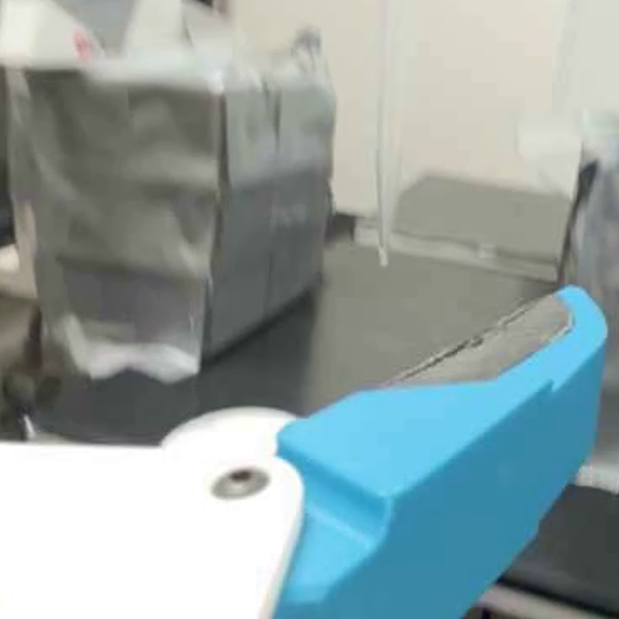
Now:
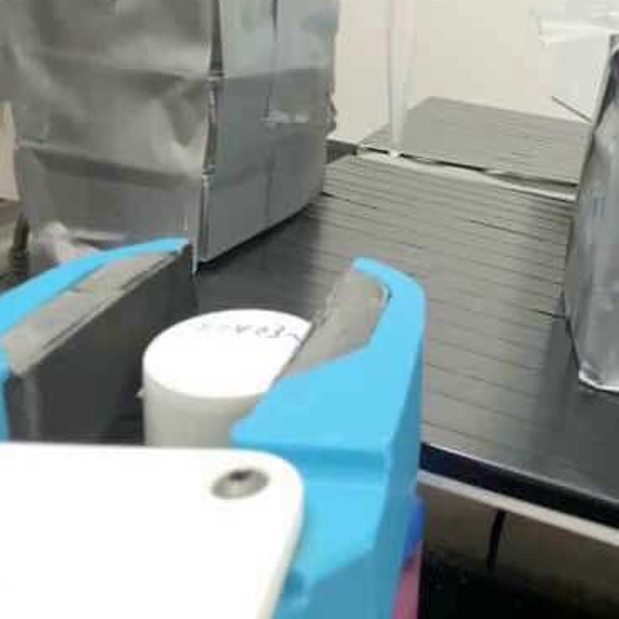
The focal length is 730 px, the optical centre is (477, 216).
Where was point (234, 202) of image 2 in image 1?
[236, 297]
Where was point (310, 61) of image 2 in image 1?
[309, 161]
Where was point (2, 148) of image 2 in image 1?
[23, 250]
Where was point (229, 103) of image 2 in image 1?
[234, 207]
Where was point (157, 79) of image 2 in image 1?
[168, 189]
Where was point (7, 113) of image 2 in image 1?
[29, 218]
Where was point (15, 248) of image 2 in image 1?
[29, 339]
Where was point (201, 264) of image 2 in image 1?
[203, 357]
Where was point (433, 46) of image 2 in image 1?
[429, 118]
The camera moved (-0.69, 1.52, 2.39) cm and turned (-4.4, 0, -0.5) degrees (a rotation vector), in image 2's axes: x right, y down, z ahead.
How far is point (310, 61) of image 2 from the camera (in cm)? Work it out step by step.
Match in image 1: (309, 161)
Lens distortion: small
With the camera's turn undone = (309, 161) rotated by (4.4, 0, 0.5) degrees = (308, 103)
Parallax in y = 103 - 61 = 42 px
Pixels from centre = 103 - 216 = -113 px
Depth = (focal length * move down - pixels from centre * move ahead) / parallax = (730 * 1.52 - (-113) * 2.39) / 42 = (1109.6 - (-270.07)) / 42 = 1379.67 / 42 = 32.8 cm
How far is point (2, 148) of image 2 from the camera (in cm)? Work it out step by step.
Match in image 1: (23, 250)
Lens distortion: too large to triangulate
Depth: about 31.6 cm
